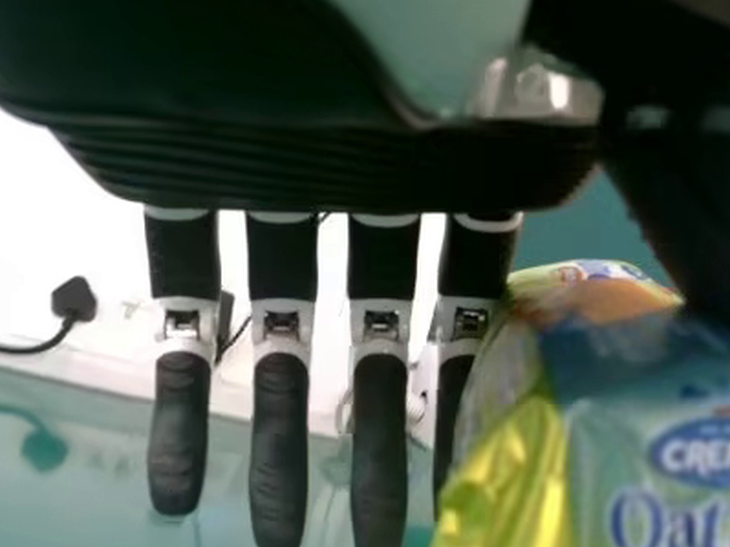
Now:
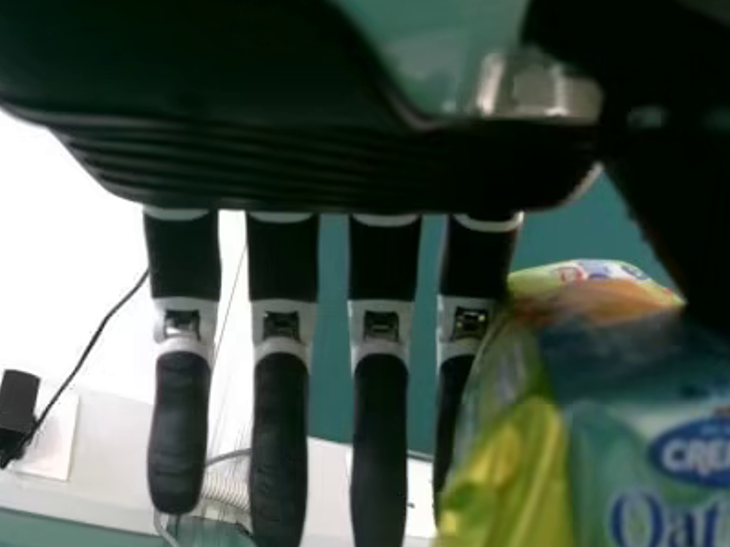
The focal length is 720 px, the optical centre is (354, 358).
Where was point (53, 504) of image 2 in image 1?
[242, 409]
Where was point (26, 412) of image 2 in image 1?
[221, 326]
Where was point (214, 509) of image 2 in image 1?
hidden
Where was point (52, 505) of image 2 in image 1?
[240, 410]
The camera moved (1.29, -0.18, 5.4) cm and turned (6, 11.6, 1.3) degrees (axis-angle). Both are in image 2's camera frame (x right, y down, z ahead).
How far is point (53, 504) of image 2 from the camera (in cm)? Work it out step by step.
Same point in image 1: (242, 409)
Lens distortion: too large to triangulate
Estimated depth ~ 46.6 cm
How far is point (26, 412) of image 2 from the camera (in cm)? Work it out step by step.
Same point in image 1: (221, 326)
Lens distortion: too large to triangulate
Estimated depth ~ 44.3 cm
